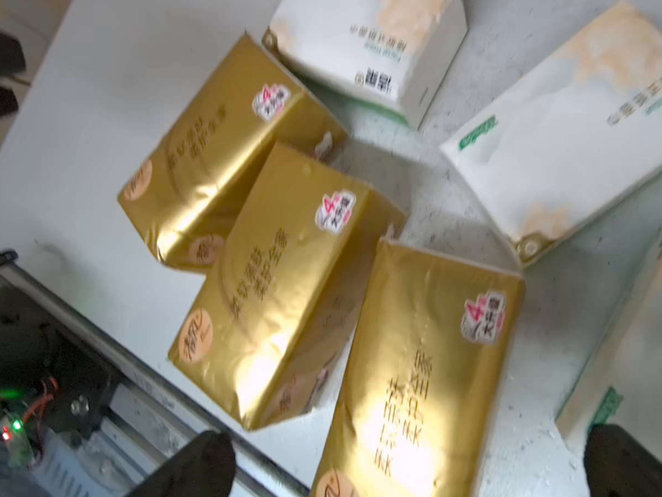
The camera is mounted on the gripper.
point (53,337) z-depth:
41.3 centimetres
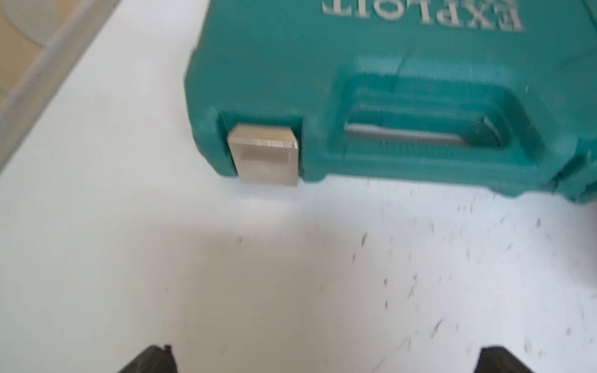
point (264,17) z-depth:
17.0 centimetres
